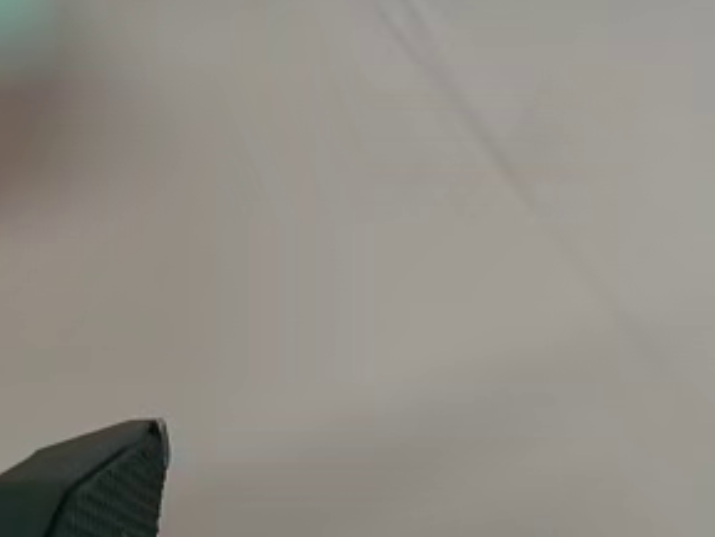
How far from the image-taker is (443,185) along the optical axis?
0.31 metres

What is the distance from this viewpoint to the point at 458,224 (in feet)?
0.98

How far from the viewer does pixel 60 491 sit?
75 mm

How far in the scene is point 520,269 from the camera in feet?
0.97

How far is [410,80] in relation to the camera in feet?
1.10

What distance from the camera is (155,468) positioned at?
0.10m

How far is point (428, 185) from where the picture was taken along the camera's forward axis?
1.001 ft

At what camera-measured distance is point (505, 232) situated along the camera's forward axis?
1.005 feet

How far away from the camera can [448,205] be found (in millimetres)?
303
